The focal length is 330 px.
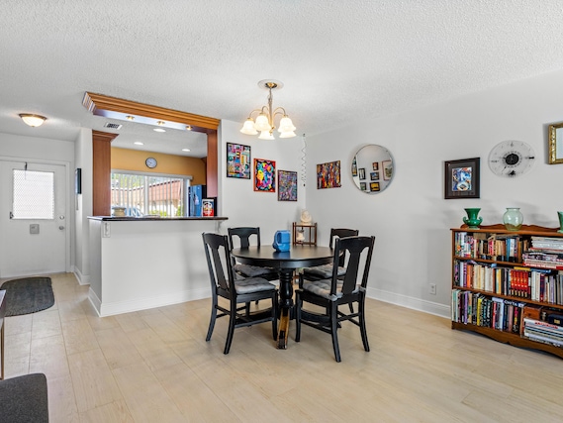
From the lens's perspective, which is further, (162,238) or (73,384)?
(162,238)

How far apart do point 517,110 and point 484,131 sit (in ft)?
1.01

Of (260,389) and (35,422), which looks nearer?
(35,422)

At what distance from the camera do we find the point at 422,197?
141 inches

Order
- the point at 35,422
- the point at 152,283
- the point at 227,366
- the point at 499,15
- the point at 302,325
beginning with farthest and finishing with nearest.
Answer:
the point at 152,283 > the point at 302,325 > the point at 227,366 > the point at 499,15 > the point at 35,422

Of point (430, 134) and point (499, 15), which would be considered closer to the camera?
point (499, 15)

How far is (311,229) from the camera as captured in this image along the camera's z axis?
16.1 ft

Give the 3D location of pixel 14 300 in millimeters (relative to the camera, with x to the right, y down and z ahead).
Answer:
(-3153, 1053, 4002)

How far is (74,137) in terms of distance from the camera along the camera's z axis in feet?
17.9

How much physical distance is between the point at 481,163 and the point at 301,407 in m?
2.69

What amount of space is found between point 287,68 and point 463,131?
1.89 metres

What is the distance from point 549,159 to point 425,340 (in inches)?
71.8

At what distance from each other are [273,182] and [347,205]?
1106mm

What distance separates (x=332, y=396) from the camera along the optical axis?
1938mm

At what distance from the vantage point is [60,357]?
2.52 m

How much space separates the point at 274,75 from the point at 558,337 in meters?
3.02

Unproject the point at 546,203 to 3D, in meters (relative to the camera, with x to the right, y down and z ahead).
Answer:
(2.22, -0.07, 2.67)

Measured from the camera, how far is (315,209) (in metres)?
4.97

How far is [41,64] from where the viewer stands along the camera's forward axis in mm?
2707

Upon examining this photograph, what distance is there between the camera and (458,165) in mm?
3245

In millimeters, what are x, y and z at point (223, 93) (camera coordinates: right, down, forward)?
(-577, -1171, 3292)

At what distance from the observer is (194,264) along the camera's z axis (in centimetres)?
407

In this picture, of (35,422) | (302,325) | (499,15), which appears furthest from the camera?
(302,325)
